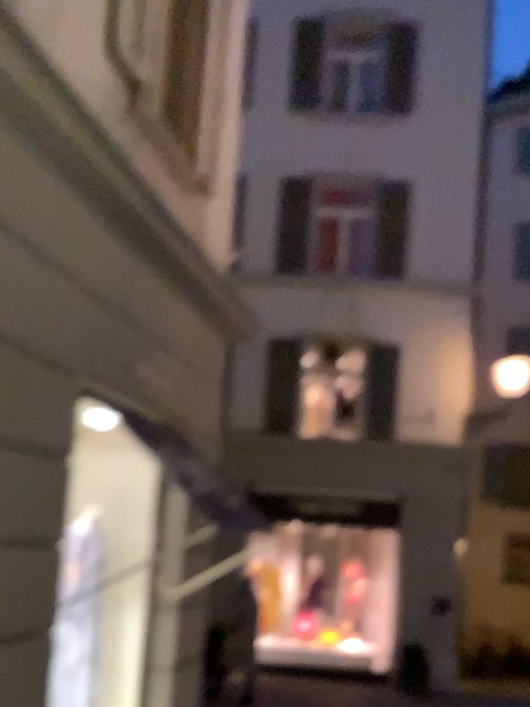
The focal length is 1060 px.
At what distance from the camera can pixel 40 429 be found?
4.55 m

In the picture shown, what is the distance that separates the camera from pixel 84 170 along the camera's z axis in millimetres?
4844

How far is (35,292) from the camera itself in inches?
175

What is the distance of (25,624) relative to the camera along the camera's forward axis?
4359 mm

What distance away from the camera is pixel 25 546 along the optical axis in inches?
172

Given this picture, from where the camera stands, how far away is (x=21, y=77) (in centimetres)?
404

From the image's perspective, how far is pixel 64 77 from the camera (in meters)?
4.72

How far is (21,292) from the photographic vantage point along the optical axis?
432 centimetres
